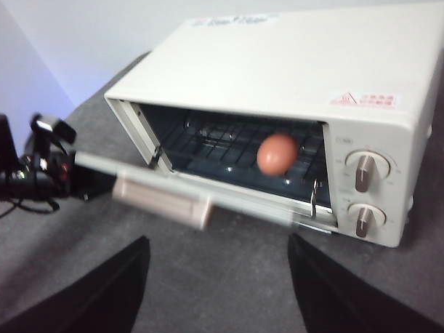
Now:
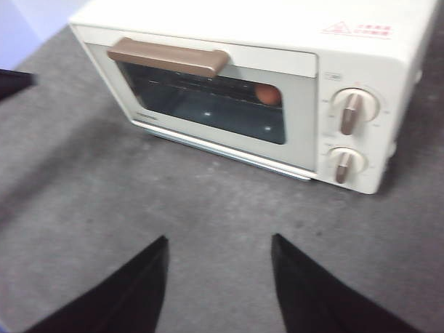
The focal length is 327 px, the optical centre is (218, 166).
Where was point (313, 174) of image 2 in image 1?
[335, 227]
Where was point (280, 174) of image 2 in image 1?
[302, 227]
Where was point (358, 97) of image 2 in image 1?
[369, 158]
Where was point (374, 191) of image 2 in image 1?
[396, 245]
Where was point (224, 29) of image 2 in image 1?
[243, 101]
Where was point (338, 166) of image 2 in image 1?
[358, 221]
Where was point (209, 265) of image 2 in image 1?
[236, 322]
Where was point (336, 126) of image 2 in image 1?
[352, 184]
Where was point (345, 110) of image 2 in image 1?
[358, 170]
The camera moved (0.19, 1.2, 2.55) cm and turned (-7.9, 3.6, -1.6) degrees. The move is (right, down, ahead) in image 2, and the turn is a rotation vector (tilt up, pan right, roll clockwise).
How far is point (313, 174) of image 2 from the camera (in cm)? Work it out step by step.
In image 1: (335, 227)
Lens distortion: small
With the camera's turn undone = (335, 227) rotated by (7.9, -3.6, 1.6) degrees = (310, 183)
Shift in y = 183 − 174 = 9 px, too small to triangulate
Estimated depth ≈ 38.2 cm
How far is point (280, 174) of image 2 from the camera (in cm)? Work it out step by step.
In image 1: (302, 227)
Lens distortion: small
With the camera's turn undone = (302, 227) rotated by (7.9, -3.6, 1.6) degrees = (278, 183)
Shift in y = 183 − 174 = 9 px, too small to triangulate
Estimated depth ≈ 41.7 cm
